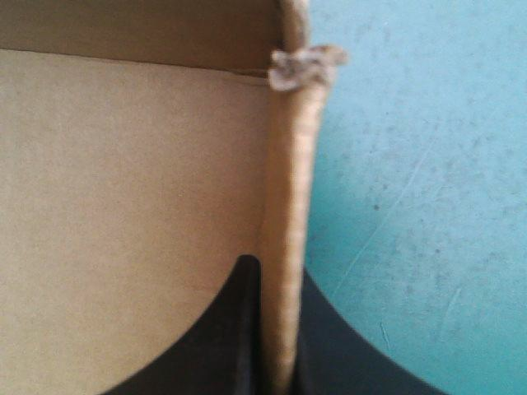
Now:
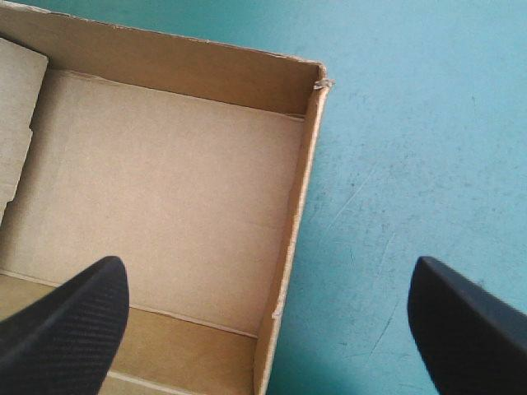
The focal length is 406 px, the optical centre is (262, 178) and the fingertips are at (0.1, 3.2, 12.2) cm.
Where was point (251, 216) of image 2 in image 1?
[193, 277]
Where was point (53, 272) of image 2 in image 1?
out of view
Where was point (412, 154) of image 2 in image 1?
[489, 137]
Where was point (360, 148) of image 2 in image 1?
[385, 136]
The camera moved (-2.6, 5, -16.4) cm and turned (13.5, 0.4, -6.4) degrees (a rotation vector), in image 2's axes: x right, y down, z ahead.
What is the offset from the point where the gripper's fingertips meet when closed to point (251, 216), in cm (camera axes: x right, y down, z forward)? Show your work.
Same point in image 1: (193, 277)
Lens distortion: small
Corrected for the turn = (193, 277) rotated by (-13.5, -0.4, 6.4) degrees = (166, 377)
Parallax in y = 377 - 216 = 161 px
Pixels from centre = 377 - 178 = 199 px
Depth = (focal length * move down - pixels from centre * move ahead) / parallax = (406 * 5 - 199 * (-16.4)) / 161 = (2030 - (-3263.6)) / 161 = 5293.6 / 161 = 32.9 cm
Right of the camera = (x - centre x) * depth / focal length = (251 - 262) * 32.9 / 406 = -0.9 cm
Down from the camera = (y - centre y) * depth / focal length = (216 - 178) * 32.9 / 406 = 3.1 cm
Offset = (right, down, depth) - fingertips = (-0.9, 3.1, 32.9) - (0.1, 3.2, 12.2) = (-1.0, -0.1, 20.7) cm
Between the fingers? no
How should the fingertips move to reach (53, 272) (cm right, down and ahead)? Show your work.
Same point in image 1: out of view, so can't triangulate
Depth by eye ~ 32.8 cm
Right of the camera ~ -16.7 cm
Down from the camera ~ 7.6 cm
Offset = (right, down, depth) - fingertips = (-16.7, 7.6, 32.8) - (0.1, 3.2, 12.2) = (-16.8, 4.4, 20.6) cm
Between the fingers? no
